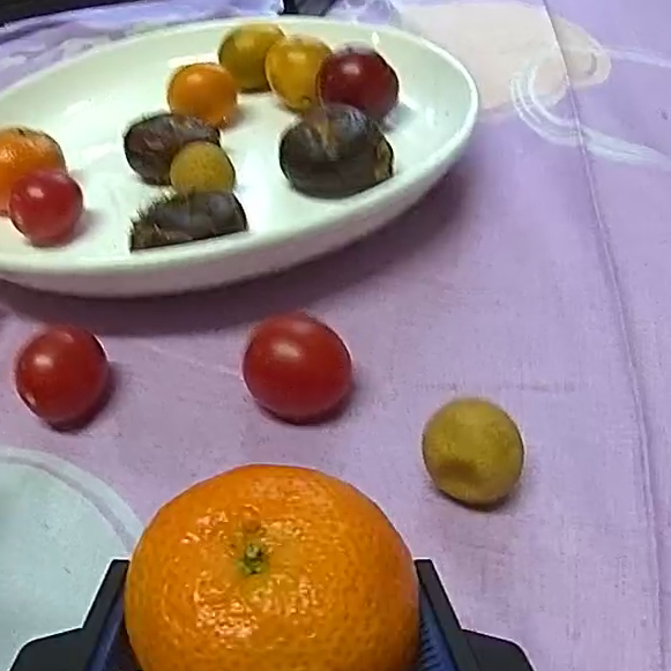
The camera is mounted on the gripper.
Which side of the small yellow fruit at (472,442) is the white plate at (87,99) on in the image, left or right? left
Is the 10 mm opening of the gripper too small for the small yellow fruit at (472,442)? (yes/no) yes
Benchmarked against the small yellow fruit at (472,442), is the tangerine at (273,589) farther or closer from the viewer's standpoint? closer
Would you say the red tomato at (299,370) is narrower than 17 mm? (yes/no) no
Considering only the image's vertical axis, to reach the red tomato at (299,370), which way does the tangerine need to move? up
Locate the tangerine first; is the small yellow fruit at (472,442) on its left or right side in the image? right
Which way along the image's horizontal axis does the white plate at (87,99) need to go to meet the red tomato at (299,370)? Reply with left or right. right
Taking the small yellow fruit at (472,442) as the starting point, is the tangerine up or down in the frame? down
